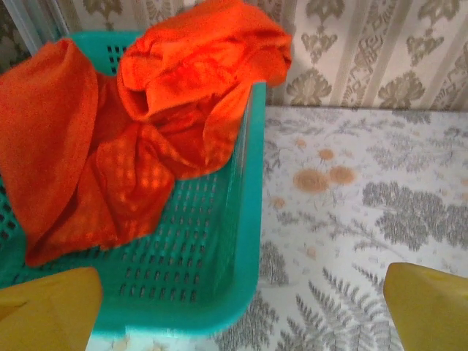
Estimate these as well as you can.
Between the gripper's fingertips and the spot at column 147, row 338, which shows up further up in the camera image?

The gripper's fingertips.

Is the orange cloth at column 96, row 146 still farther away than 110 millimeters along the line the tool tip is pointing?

Yes.

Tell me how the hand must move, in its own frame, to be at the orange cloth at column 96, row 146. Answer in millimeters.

Left: 153 millimeters; down: 33 millimeters; forward: 218 millimeters.

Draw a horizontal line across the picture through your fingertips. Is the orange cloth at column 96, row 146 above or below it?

Above.

